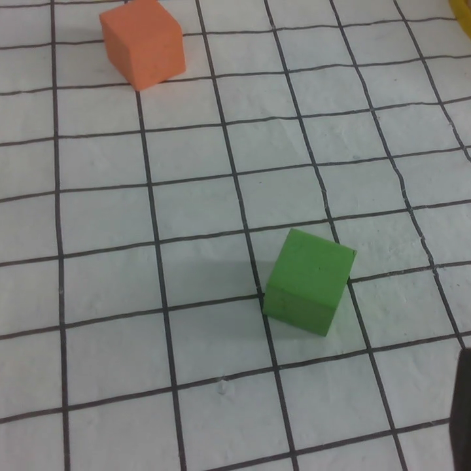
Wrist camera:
the green cube how wide
Answer in millimetres. About 35 millimetres
Depth of the green cube from the viewer (millimetres)? About 270 millimetres
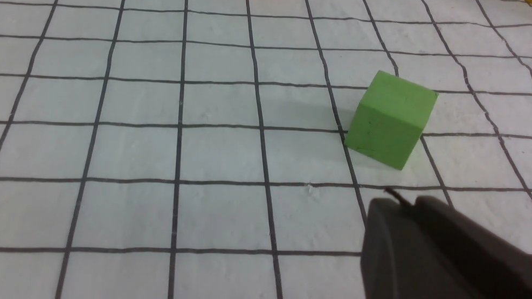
Depth of the green cube from the viewer (millimetres)? About 252 millimetres
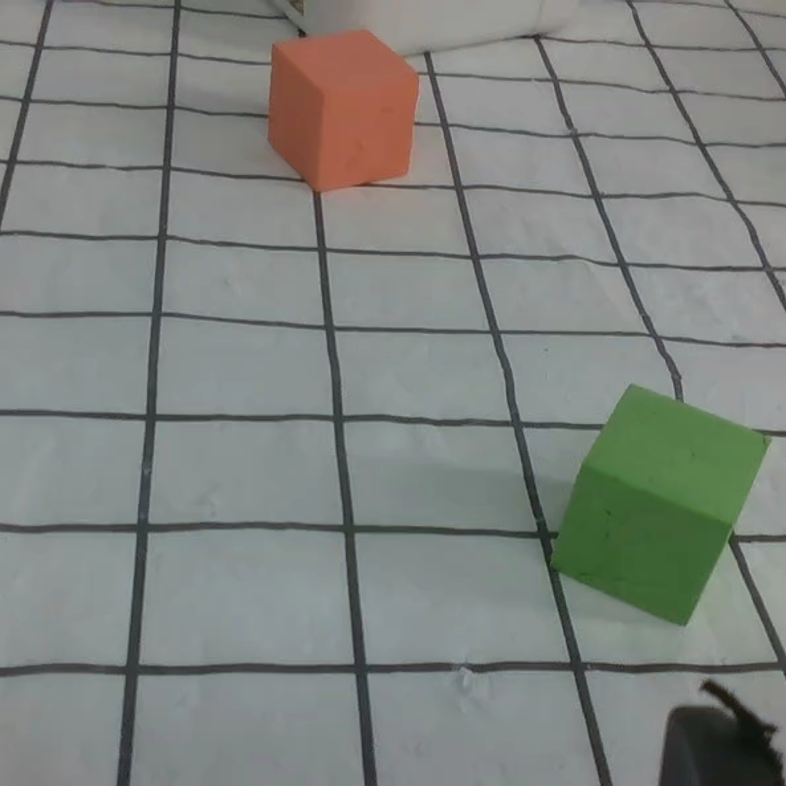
Depth of the orange cube seen at (342, 109) from the viewer (millimetres)? About 370 millimetres
